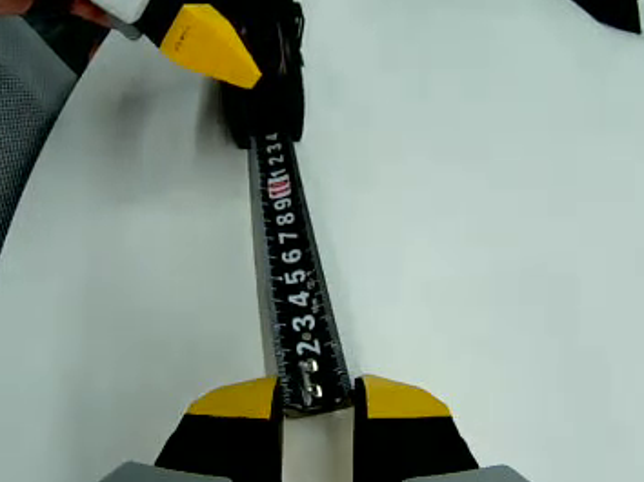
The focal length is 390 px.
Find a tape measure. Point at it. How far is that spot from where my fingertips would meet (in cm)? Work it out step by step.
Where the fingertips would meet: at (331, 361), depth: about 12.5 cm
Tape measure: at (291, 288), depth: about 13.9 cm
Ahead = object depth - fingertip depth = 13.9 - 12.5 = 1.4 cm
Right of the fingertips: about -1.4 cm
Down from the fingertips: about -2.4 cm
Distance = sqrt(ahead^2 + right^2 + down^2) = sqrt(1.4^2 + (-1.4)^2 + (-2.4)^2) = 3.1 cm
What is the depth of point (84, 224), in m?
0.188
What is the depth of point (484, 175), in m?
0.194
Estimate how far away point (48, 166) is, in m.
0.224
